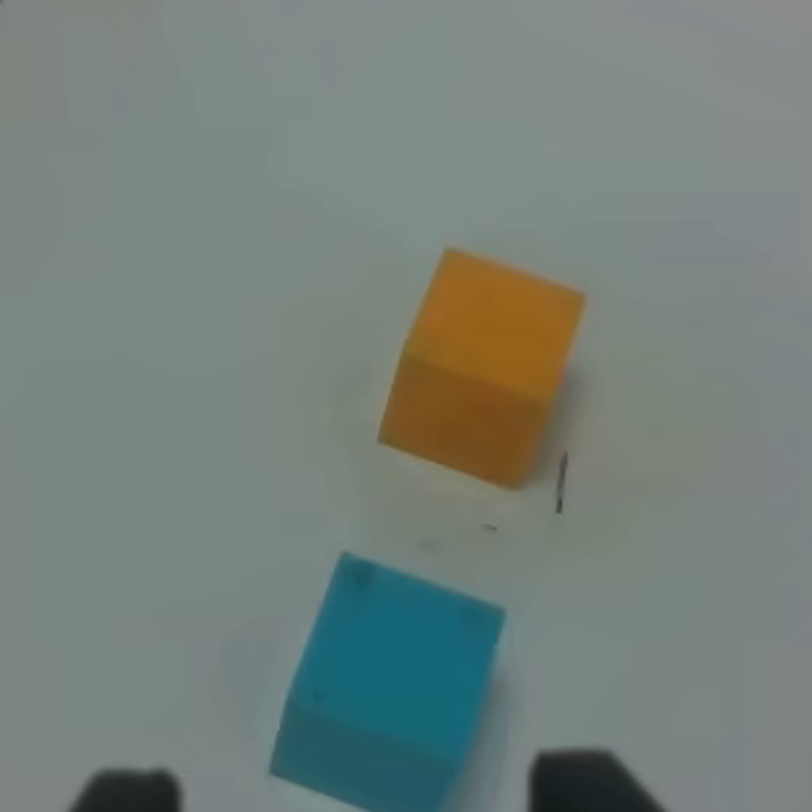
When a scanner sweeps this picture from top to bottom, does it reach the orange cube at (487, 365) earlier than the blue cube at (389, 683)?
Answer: yes
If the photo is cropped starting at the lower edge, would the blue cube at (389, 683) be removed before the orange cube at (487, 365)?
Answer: yes
